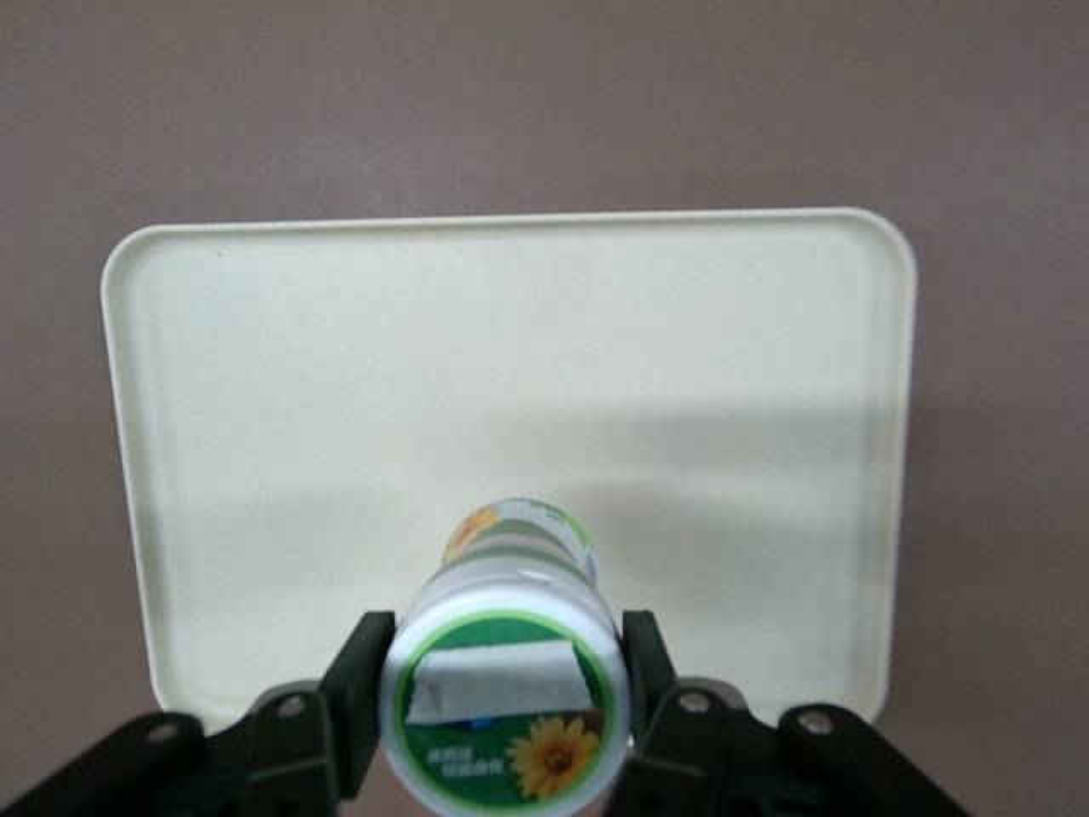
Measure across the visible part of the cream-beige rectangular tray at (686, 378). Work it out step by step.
Physical size ~ 39.3 cm
Opposite edges: (127, 477), (902, 461)
Apparent size = sqrt((902 - 127)**2 + (477 - 461)**2) = 775 px
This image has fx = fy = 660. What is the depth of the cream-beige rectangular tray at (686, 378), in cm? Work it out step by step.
Distance from the camera = focal length * physical size / apparent size = 660 * 39.3 / 775 = 33.5 cm
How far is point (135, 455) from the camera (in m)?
0.34
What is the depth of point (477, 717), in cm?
13.0
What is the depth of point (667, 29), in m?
0.30
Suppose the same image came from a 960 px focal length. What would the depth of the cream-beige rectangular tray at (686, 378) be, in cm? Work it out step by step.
Distance from the camera = focal length * physical size / apparent size = 960 * 39.3 / 775 = 48.7 cm
